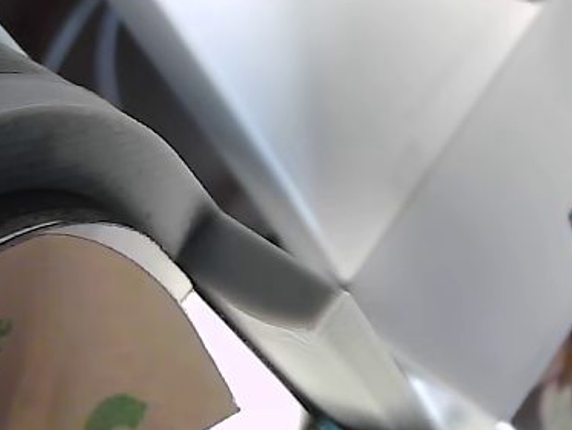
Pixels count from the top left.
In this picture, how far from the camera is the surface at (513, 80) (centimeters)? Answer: 37.2 centimeters.
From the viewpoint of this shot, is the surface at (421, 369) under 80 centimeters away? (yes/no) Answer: Yes.
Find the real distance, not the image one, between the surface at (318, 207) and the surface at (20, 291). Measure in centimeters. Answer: 23.1 centimeters.
